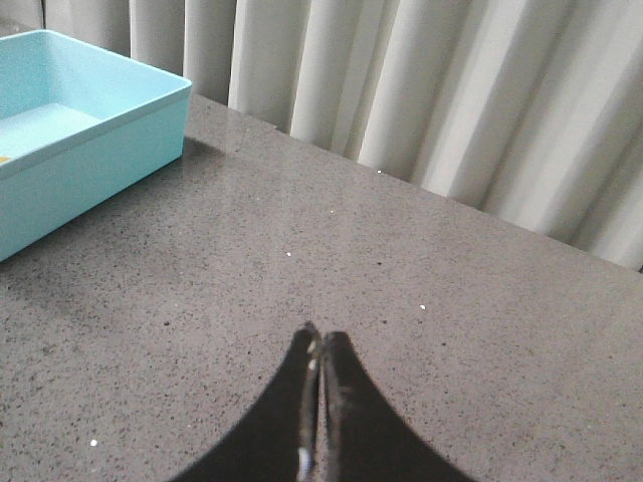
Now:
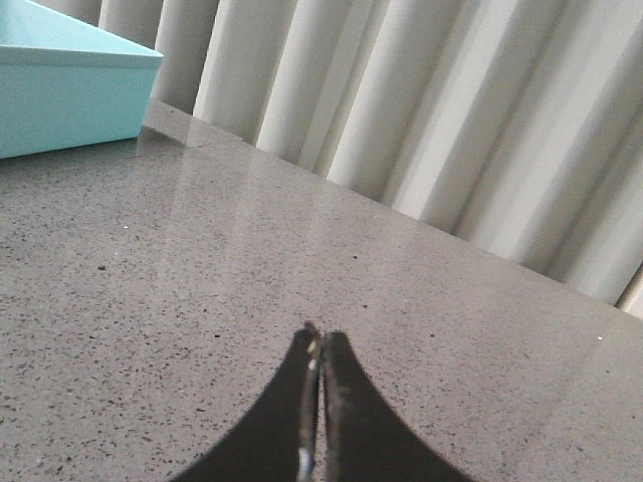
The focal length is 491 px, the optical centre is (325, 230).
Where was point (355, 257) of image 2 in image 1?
[379, 263]
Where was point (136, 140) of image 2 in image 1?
[180, 159]
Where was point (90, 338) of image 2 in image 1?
[166, 397]
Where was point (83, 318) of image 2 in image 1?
[159, 378]
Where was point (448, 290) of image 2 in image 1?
[466, 286]
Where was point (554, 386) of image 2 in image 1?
[551, 382]
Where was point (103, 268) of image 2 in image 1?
[168, 323]
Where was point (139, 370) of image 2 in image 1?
[203, 420]
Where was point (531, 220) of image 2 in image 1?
[556, 194]
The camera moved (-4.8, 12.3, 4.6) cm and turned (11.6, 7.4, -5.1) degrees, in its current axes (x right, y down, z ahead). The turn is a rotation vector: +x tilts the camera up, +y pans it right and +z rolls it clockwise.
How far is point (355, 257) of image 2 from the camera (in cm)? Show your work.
Match in image 1: (379, 263)
Lens distortion: small
Corrected for the turn = (379, 263) rotated by (-11.6, -7.4, 5.1) degrees = (308, 367)
Parallax in y = 367 - 257 = 110 px
Pixels from centre = 367 - 230 = 137 px
Depth = (focal length · move down - pixels from centre · move ahead) / parallax = (491 · 12.3 - 137 · 4.6) / 110 = (6039.3 - 630.2) / 110 = 5409.1 / 110 = 49.2 cm
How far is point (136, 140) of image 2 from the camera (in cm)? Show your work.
Match in image 1: (180, 159)
Lens distortion: small
Corrected for the turn = (180, 159) rotated by (-11.6, -7.4, 5.1) degrees = (113, 242)
Parallax in y = 242 - 140 = 102 px
Pixels from centre = 242 - 230 = 12 px
Depth = (focal length · move down - pixels from centre · move ahead) / parallax = (491 · 12.3 - 12 · 4.6) / 102 = (6039.3 - 55.2) / 102 = 5984.1 / 102 = 58.7 cm
